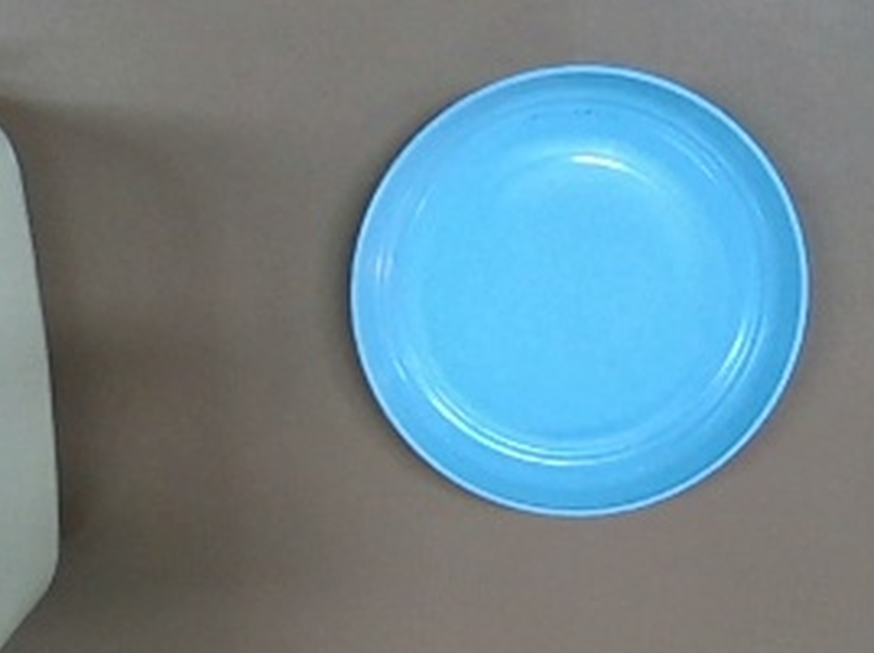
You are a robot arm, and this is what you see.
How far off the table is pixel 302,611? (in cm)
~0.0 cm.

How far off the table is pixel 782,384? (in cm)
~2.1 cm.

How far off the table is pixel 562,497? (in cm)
~1.6 cm.

